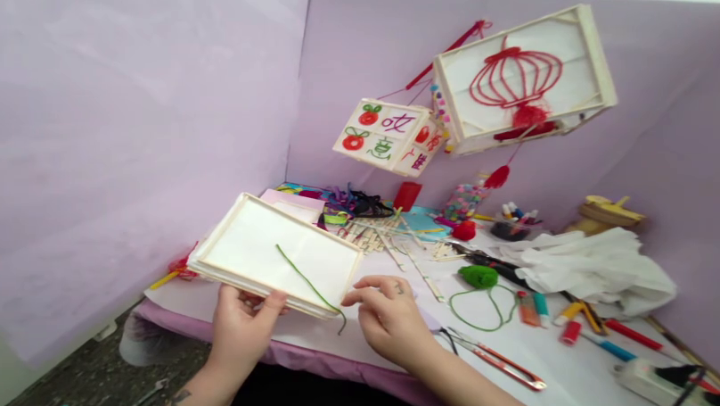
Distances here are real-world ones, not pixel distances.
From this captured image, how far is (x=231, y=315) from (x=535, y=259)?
22.64 inches

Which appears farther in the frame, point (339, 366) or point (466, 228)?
point (466, 228)

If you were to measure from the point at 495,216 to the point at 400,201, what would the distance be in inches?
9.53

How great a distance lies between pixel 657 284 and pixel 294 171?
826mm

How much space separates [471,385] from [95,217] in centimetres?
42.0

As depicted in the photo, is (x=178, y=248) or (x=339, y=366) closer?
(x=339, y=366)

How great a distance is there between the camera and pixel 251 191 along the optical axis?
0.64 meters

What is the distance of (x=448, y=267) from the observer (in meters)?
0.58

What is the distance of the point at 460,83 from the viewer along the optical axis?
0.52m

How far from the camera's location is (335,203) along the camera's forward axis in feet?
2.43

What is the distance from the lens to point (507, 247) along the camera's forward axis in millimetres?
727

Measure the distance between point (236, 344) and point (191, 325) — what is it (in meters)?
0.14

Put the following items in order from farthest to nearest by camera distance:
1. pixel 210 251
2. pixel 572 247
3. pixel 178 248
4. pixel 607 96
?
pixel 572 247, pixel 607 96, pixel 178 248, pixel 210 251

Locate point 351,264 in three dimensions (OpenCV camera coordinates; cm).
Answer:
(-1.5, 11.3, 38.3)

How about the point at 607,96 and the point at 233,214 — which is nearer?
the point at 233,214

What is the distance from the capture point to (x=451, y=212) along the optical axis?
81.6 cm

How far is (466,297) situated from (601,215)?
1.172 ft

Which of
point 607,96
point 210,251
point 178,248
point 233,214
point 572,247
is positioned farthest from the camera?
point 572,247

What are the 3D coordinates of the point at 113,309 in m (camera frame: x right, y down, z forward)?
(-0.300, 0.174, 0.282)

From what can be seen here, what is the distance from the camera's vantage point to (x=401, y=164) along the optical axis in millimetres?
593

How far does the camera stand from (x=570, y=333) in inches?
18.54

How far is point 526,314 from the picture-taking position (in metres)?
0.49

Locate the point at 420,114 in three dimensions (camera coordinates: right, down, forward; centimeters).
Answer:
(10.2, -21.1, 55.8)
